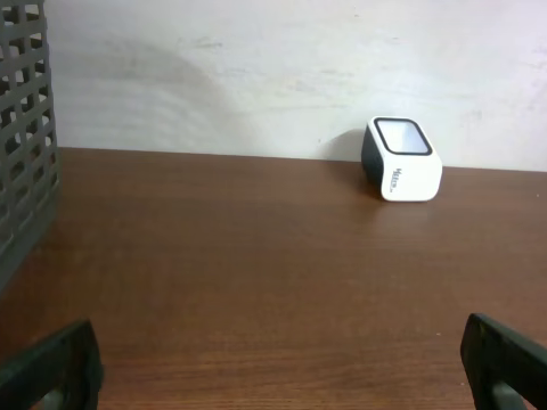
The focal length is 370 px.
The point at (x=260, y=136): more than 26 centimetres from the lens or not? (yes/no)
Answer: yes
What distance is the point at (x=414, y=350) from the camera at? (Unit: centimeters) Answer in a sentence.
Answer: The camera is 30.6 centimetres from the point at (x=414, y=350).
The point at (x=446, y=357) nearer to the lens than the point at (x=520, y=314)? (yes/no)
Answer: yes
what depth is the point at (x=84, y=352) at
(Unit: centimeters) Tell me briefly.
Answer: About 9.2 centimetres from the camera.
What's the z-distance of the point at (x=435, y=223) from the camera? (Unit: centimeters) Answer in a sentence.
Answer: Its depth is about 48.7 centimetres.
What distance is there between the point at (x=435, y=223) and the point at (x=446, y=357)? (Unit: centimeters) Answer in a sentence.
Answer: It comes to 22.4 centimetres.
